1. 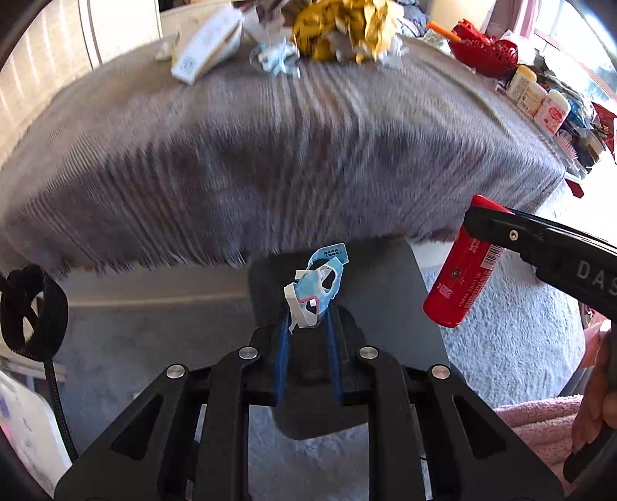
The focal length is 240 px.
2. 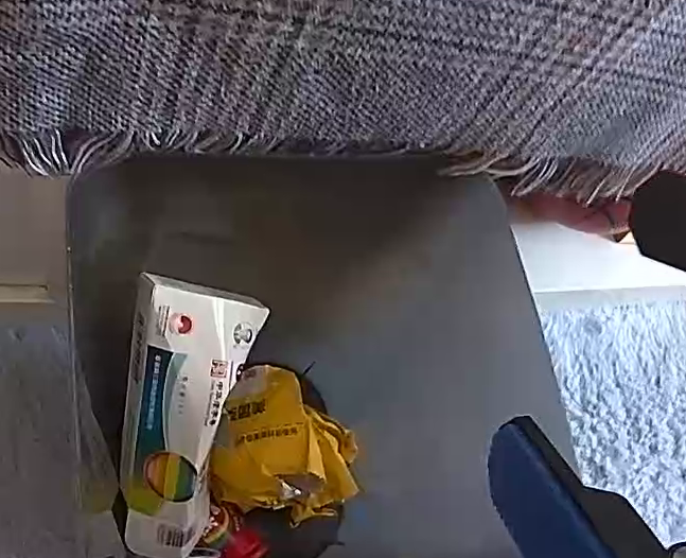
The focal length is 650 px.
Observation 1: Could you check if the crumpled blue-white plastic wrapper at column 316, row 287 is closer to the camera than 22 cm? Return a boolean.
True
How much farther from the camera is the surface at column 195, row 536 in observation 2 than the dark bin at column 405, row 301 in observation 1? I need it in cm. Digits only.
11.6
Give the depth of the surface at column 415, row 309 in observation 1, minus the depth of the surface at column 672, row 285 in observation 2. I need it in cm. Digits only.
-37.0
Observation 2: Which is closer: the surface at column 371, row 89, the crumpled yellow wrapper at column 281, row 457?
surface at column 371, row 89
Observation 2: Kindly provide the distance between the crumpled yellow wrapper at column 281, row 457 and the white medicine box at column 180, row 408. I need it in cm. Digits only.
7.5
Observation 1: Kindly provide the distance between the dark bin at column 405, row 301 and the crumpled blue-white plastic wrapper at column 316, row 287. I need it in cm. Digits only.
17.0
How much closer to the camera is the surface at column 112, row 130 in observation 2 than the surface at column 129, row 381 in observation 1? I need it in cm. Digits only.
10.9
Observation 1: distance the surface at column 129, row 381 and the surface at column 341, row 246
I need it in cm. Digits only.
51.9
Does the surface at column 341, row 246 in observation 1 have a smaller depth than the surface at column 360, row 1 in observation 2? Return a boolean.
True
